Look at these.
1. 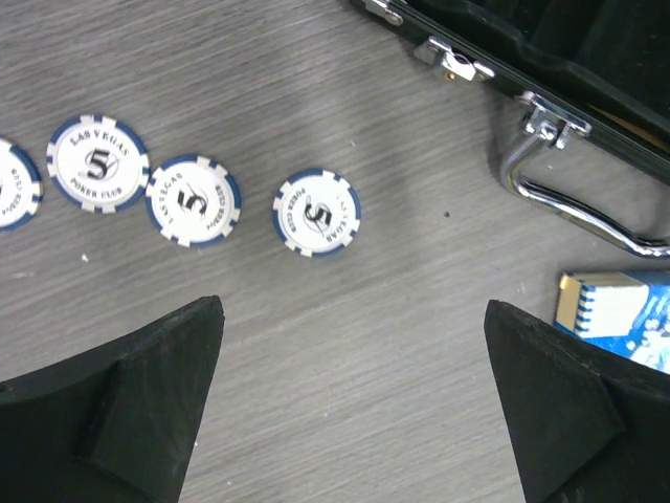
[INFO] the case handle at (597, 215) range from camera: 0.212 m
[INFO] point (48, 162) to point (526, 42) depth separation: 0.029 m
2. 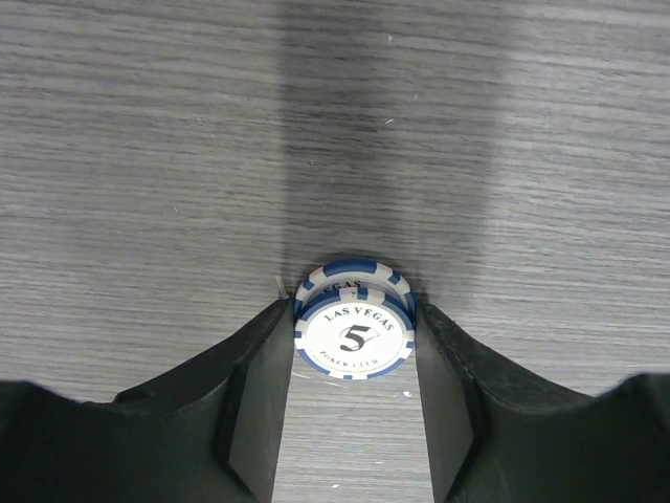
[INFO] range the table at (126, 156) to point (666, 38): 0.137 m
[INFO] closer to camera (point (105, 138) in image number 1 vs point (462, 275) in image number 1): point (105, 138) in image number 1
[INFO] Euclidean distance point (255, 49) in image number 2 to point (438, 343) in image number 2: 0.080 m
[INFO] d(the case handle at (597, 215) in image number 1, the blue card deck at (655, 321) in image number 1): 0.063 m
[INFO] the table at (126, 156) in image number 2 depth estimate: 0.124 m
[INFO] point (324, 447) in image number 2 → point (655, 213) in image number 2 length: 0.154 m
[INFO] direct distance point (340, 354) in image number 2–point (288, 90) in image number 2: 0.080 m
